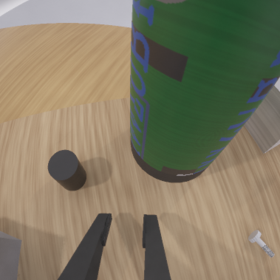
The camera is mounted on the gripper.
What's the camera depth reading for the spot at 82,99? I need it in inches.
6.3 inches
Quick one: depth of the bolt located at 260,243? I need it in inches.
3.5 inches
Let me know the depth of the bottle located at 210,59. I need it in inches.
1.6 inches
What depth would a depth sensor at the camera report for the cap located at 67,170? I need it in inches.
3.9 inches
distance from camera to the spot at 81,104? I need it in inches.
6.1 inches
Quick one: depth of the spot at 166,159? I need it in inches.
3.7 inches
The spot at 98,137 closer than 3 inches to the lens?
no
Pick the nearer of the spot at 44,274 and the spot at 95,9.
the spot at 44,274
